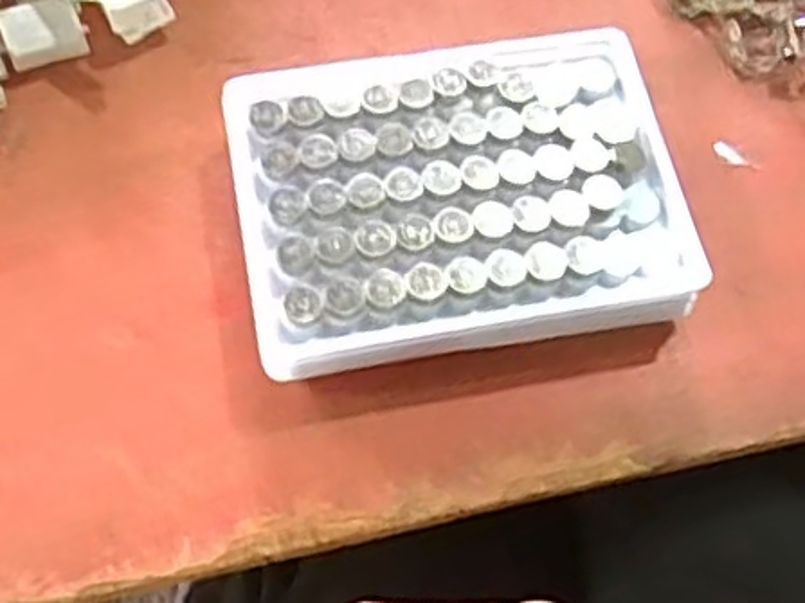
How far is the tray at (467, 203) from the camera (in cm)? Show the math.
Opposite edges: (241, 243), (677, 172)
Actual size ≈ 13.6 cm
Apparent size = √((677 − 241)² + (243 − 172)²) = 442 px
Focal length ≈ 1020 px
Distance = focal length × actual size / apparent size = 1020 × 13.6 / 442 = 31.4 cm
